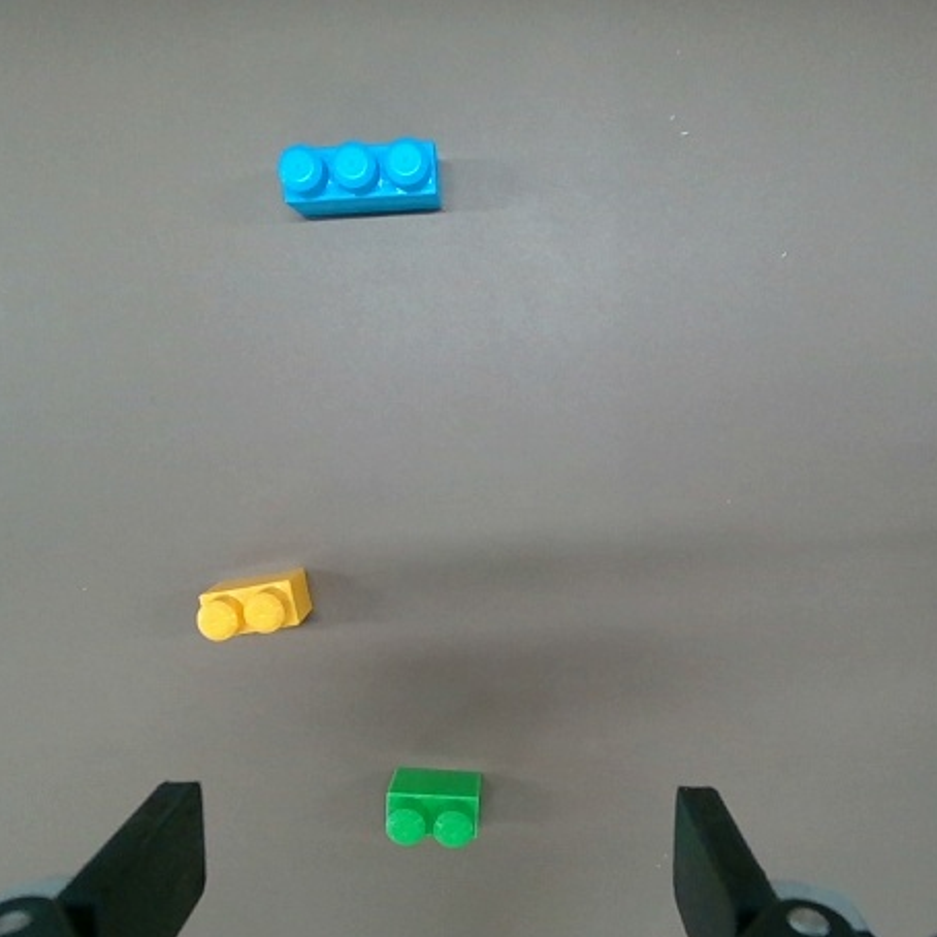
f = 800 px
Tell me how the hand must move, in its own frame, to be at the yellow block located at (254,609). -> Left by 5.7 inches; down by 1.5 inches; forward by 13.7 inches.
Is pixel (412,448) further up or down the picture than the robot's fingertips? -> Up.
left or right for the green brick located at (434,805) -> Left.
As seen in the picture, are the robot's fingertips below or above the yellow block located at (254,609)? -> Below.
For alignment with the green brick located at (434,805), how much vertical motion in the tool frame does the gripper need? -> Down by 6.9 inches.
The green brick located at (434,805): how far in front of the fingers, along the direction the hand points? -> Around 14.3 inches.
